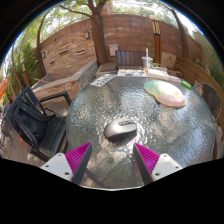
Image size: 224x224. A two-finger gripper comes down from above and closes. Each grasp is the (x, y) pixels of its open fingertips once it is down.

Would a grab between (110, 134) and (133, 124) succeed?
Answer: No

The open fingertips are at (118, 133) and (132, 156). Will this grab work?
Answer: No

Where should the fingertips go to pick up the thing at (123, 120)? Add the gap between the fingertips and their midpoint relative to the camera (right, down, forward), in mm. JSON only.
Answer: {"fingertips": [[109, 121], [123, 145]], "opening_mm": 89, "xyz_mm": [10, 57, 237]}

